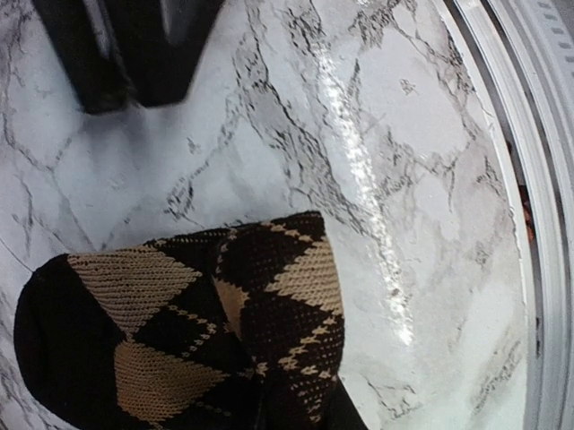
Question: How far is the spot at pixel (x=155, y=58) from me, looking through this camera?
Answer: about 5.6 centimeters

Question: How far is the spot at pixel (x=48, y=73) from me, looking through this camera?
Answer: about 9.0 centimeters

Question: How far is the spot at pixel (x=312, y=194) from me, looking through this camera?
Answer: about 10.1 centimeters

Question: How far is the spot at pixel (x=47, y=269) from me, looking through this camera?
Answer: about 7.7 centimeters

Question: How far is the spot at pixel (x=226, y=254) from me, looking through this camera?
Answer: about 7.8 centimeters

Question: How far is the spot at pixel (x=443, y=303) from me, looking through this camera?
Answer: about 10.7 centimeters

